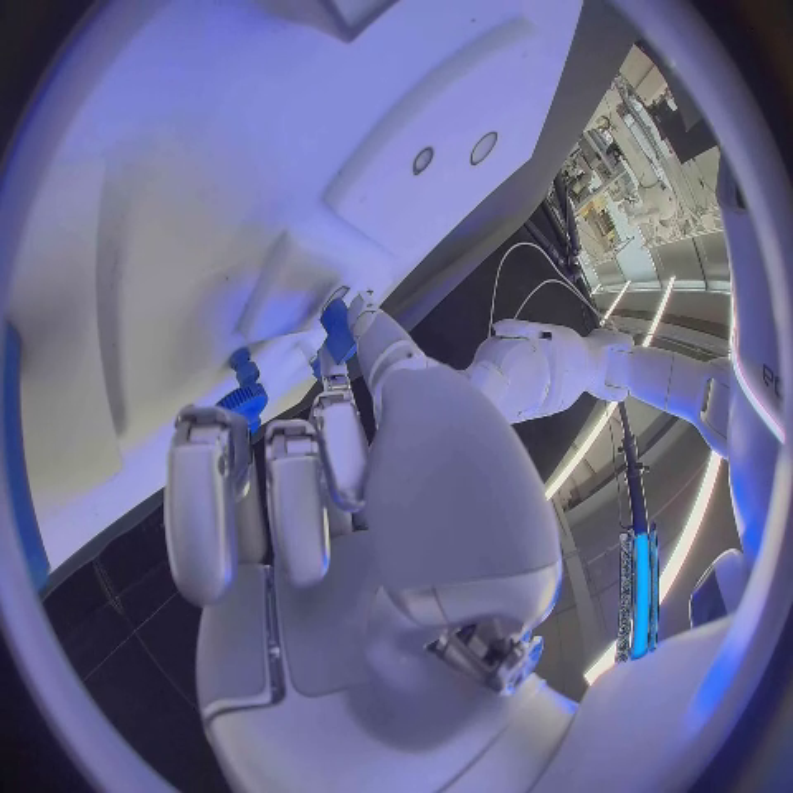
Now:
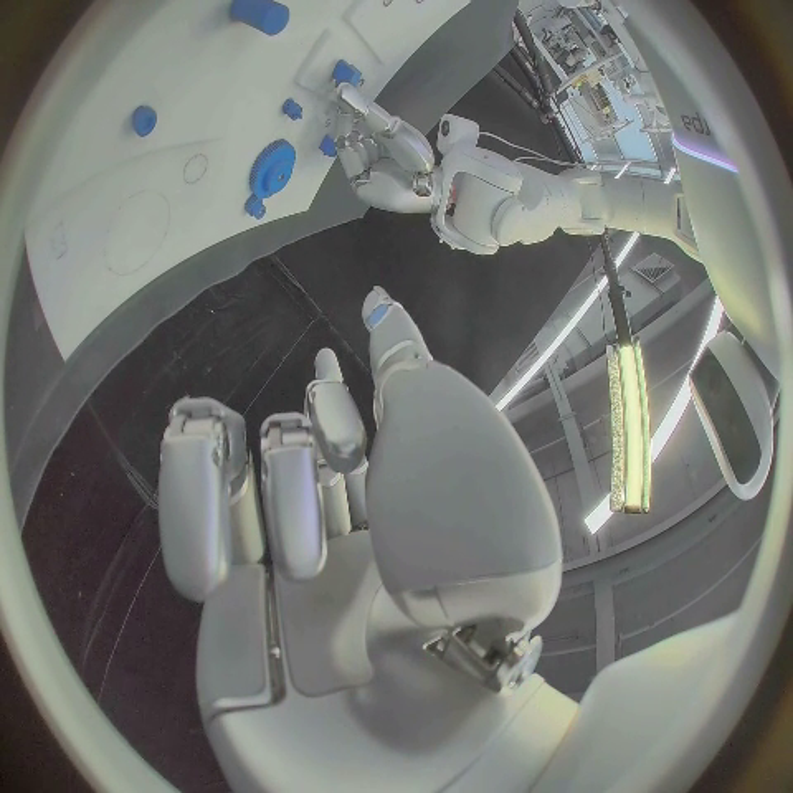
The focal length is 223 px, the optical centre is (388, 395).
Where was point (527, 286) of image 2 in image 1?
[536, 438]
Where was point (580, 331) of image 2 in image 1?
[587, 461]
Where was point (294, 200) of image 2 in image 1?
[280, 405]
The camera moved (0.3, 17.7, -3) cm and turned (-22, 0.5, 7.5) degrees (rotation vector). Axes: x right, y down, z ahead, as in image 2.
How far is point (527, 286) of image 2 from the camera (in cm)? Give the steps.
In image 1: (536, 438)
Lens distortion: too large to triangulate
Depth by eye ≈ 110.2 cm
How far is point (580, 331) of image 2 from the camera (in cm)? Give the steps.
In image 1: (587, 461)
Lens distortion: too large to triangulate
Depth by eye ≈ 260.0 cm
